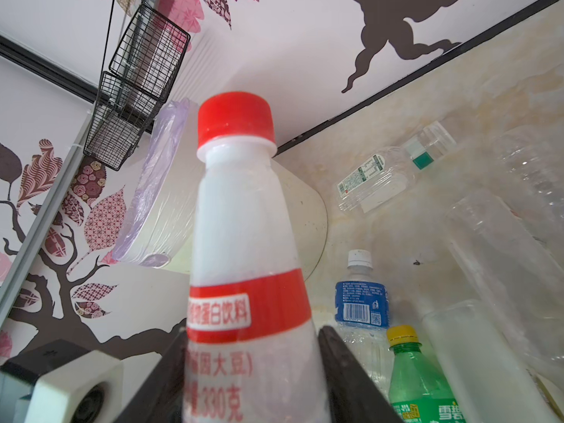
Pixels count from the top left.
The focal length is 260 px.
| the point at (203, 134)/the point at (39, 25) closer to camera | point at (203, 134) |
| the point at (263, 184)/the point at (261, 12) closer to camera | point at (263, 184) |
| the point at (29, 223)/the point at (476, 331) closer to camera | point at (476, 331) |
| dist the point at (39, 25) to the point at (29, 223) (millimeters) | 404 |
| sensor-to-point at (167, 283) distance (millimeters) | 708 |
